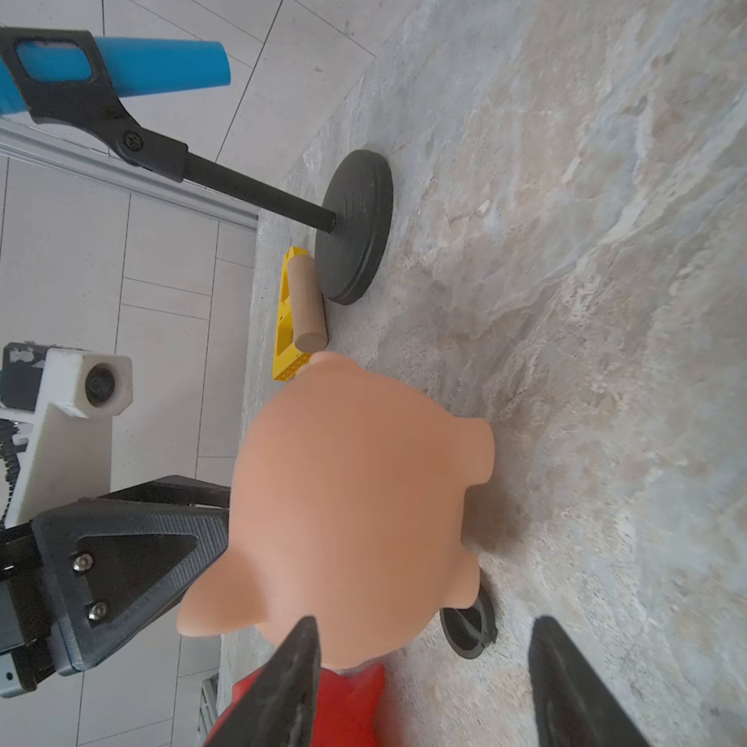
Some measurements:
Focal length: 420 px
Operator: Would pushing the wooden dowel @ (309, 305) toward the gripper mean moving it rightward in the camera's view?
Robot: yes
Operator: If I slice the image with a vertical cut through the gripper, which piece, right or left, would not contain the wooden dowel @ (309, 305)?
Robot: right
